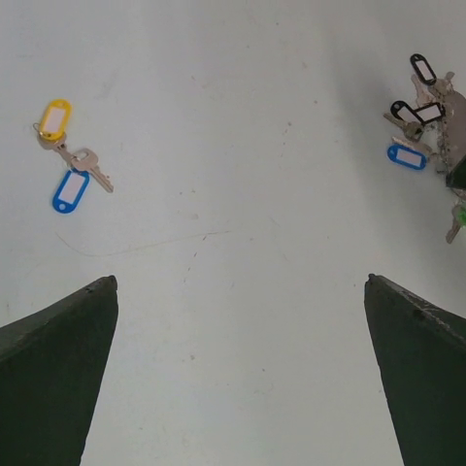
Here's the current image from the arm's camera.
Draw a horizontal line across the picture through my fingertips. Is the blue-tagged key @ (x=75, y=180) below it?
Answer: no
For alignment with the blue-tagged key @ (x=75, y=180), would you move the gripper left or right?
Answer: left
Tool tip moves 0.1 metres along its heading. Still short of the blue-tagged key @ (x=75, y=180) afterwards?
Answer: yes
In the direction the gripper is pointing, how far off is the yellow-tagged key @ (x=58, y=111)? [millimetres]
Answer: 284
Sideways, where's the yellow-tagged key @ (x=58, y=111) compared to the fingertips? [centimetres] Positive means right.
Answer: -18.6
